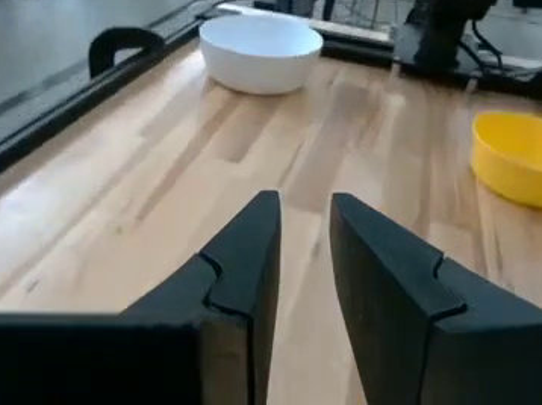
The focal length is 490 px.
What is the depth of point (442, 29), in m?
0.691
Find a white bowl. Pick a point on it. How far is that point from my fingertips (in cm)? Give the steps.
Where the fingertips would meet: at (309, 224), depth ≈ 11.0 cm
White bowl: at (255, 40), depth ≈ 71.2 cm
Ahead = object depth - fingertip depth = 71.2 - 11.0 = 60.2 cm
Right of the fingertips ≈ -2.3 cm
Down from the fingertips ≈ -16.2 cm
Straight-line distance = sqrt(ahead^2 + right^2 + down^2) = sqrt(60.2^2 + (-2.3)^2 + (-16.2)^2) = 62.4 cm
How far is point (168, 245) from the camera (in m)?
0.373
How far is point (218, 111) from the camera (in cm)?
56.6
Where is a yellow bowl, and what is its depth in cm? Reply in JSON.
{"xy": [521, 173], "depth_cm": 44.0}
